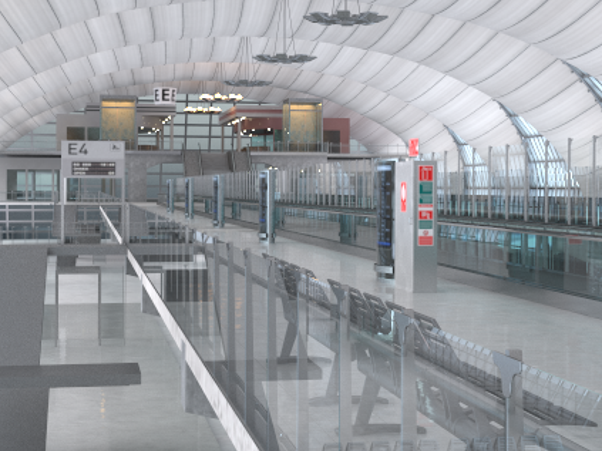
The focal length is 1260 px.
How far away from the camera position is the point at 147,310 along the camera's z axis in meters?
22.4

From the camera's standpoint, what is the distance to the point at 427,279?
56.9ft

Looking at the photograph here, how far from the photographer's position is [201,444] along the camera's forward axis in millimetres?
31816

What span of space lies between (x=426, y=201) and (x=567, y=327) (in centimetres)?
468

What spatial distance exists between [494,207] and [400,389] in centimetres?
1904

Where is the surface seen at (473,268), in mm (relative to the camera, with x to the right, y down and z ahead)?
(2578, 637, 18814)

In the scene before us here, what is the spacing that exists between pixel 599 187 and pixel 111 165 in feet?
55.2

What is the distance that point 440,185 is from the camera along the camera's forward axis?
26.1 meters

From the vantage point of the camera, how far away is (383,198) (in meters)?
19.1

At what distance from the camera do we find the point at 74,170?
1256 inches

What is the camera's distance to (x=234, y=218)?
49930mm

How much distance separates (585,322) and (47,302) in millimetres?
39886

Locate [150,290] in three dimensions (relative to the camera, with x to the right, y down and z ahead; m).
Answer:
(-2.32, 1.00, 19.62)

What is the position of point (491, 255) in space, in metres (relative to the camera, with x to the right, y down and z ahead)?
(2.73, 0.43, 17.95)

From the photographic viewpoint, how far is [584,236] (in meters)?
14.5

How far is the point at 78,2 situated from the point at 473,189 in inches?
1703

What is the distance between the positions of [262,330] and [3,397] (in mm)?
23966

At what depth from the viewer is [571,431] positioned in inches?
97.4
